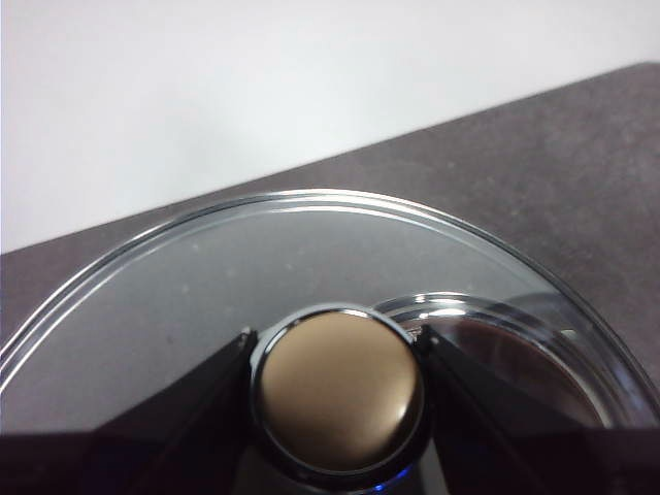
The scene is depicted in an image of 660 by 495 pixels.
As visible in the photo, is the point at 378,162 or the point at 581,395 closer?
the point at 581,395

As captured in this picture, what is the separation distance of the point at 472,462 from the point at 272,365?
4.5cm

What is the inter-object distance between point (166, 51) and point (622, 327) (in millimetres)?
669

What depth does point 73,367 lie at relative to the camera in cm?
18.0

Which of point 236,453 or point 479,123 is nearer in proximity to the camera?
point 236,453

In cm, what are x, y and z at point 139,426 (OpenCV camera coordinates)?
(-3.4, 3.1, 8.1)

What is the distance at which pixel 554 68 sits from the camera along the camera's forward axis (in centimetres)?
92.3

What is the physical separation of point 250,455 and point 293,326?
0.103 ft

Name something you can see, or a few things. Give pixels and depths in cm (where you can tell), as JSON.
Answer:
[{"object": "knob", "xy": [339, 396], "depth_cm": 9.9}, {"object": "lid", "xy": [310, 259]}]

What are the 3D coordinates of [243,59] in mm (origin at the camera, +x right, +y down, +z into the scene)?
(-137, -276, 685)

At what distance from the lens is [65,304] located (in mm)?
178

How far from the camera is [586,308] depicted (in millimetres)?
182

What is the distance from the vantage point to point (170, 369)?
7.99 inches

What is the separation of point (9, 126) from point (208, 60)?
277mm

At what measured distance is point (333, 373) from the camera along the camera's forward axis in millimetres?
102

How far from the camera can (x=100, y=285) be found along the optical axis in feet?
0.598

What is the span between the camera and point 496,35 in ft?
2.712

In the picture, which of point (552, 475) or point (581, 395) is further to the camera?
point (581, 395)
